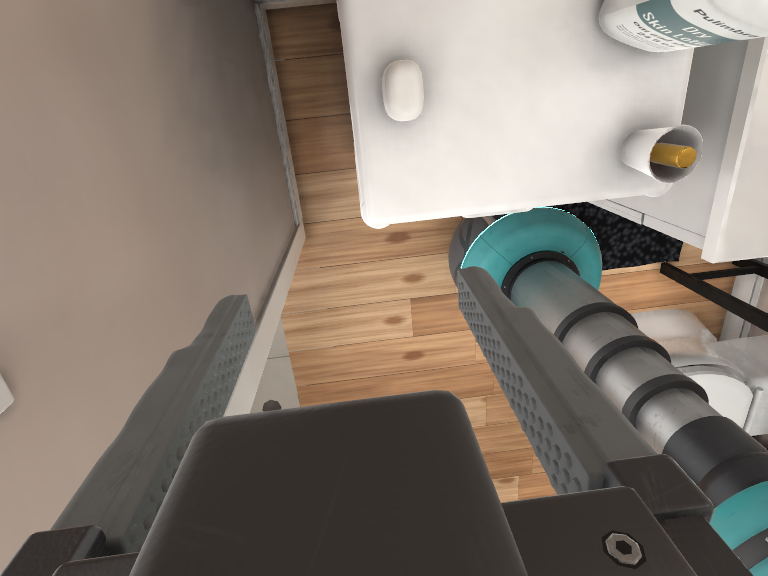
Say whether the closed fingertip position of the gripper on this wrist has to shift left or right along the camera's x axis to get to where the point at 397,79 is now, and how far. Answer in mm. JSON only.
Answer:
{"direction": "right", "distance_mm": 23}

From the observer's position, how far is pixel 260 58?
1017 mm

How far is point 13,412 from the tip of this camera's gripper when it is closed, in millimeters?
206

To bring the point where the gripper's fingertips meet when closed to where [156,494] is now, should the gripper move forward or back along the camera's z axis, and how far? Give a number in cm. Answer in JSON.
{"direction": "back", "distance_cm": 8.4}

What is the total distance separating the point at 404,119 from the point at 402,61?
0.05 metres

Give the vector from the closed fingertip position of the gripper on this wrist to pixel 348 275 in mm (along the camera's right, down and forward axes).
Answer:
(-106, -46, 1237)

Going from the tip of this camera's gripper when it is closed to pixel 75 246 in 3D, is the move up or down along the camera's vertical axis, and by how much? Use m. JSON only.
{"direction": "up", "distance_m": 0.033}

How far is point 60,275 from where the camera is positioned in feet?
0.90

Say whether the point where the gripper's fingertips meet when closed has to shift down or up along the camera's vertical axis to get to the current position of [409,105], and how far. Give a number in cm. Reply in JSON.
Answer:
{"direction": "up", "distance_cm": 17.3}

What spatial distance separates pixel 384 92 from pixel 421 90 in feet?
0.12

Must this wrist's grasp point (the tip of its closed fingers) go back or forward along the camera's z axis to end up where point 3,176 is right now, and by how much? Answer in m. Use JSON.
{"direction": "forward", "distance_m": 0.072}

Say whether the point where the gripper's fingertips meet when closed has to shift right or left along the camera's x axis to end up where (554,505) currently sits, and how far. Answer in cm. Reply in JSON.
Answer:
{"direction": "right", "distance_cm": 3.5}

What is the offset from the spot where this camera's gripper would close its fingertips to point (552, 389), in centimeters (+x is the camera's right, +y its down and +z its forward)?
(4.9, 1.8, -7.3)

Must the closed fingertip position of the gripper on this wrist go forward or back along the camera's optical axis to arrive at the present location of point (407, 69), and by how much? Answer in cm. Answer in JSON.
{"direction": "forward", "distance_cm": 21.4}

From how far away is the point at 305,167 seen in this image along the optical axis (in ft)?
4.13

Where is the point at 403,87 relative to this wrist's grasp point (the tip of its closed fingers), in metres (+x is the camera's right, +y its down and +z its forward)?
(0.029, -0.187, 0.220)

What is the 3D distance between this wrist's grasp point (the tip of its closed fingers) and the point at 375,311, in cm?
130.0

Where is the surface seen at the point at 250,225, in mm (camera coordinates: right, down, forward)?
(-234, -110, 750)

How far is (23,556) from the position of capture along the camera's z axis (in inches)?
2.67
